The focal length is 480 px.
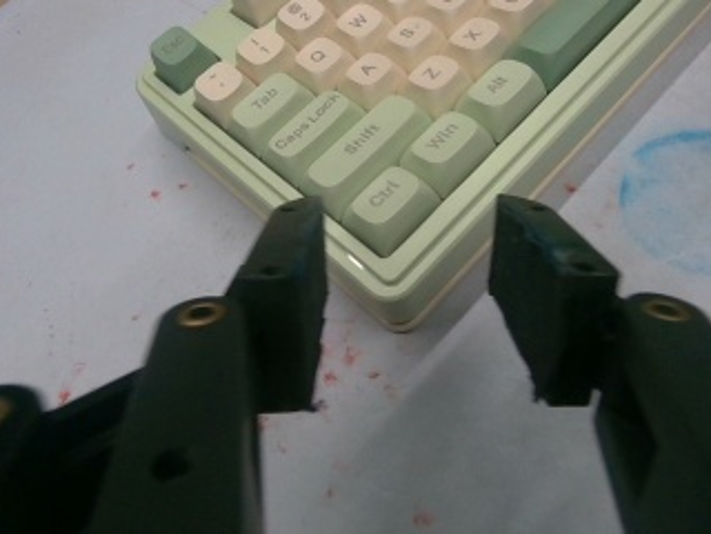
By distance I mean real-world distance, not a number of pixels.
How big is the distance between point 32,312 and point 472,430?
164 millimetres

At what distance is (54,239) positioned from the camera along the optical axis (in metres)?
0.200

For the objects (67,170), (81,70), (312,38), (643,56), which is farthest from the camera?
(81,70)

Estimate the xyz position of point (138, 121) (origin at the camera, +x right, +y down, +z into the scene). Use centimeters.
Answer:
(-9.7, -6.5, 22.2)

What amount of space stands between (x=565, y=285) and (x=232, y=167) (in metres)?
0.115

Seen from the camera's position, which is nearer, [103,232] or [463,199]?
[463,199]

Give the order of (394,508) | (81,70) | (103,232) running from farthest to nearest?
(81,70)
(103,232)
(394,508)

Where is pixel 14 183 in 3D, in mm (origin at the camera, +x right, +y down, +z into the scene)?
(-154, -38, 225)

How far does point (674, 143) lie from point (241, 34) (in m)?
0.153

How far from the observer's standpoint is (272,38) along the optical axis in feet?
0.536

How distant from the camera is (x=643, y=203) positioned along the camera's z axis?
0.444ft

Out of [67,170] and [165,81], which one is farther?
[67,170]

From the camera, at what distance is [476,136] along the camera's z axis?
0.425 feet

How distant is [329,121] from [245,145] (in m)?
0.031

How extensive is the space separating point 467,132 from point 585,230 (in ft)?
0.150

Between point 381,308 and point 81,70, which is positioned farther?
point 81,70

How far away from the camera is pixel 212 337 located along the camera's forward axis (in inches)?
2.85

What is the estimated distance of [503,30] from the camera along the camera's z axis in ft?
0.474

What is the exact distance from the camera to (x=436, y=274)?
0.420 ft

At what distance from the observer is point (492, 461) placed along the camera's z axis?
4.59 inches

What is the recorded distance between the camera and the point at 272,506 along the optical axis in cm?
12.7

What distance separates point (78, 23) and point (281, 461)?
0.276 metres

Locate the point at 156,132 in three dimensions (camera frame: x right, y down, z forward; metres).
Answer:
(-0.086, -0.059, 0.214)
